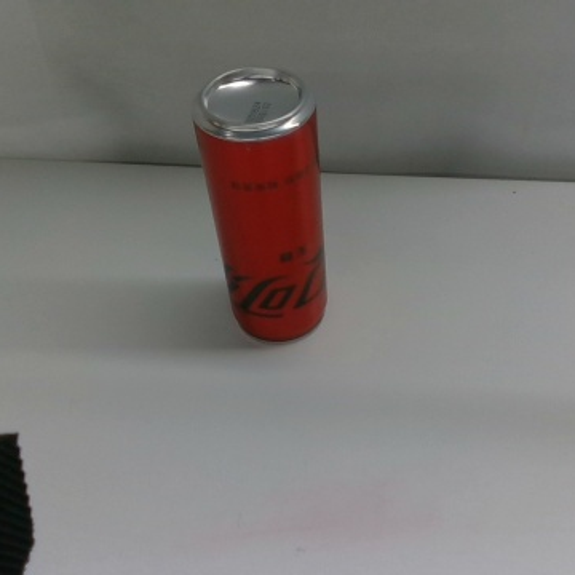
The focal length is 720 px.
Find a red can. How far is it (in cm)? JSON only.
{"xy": [256, 118], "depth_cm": 32.2}
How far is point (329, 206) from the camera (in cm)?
50.6
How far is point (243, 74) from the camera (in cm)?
34.8
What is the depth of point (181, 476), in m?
0.365
